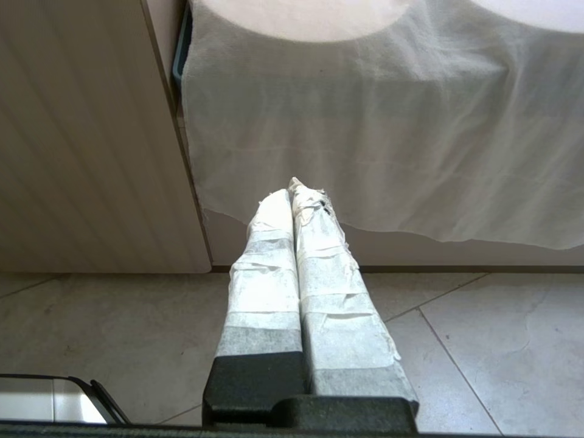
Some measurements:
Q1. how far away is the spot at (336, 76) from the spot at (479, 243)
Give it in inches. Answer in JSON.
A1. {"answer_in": 17}

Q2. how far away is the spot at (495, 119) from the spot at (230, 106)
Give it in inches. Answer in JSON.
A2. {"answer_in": 11}

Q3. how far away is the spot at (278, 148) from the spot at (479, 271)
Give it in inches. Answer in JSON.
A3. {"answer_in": 21}

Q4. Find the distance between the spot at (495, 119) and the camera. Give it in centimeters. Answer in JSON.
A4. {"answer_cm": 42}

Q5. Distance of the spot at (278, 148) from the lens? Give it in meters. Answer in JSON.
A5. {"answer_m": 0.44}

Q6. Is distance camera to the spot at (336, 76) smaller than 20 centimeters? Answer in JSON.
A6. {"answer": false}

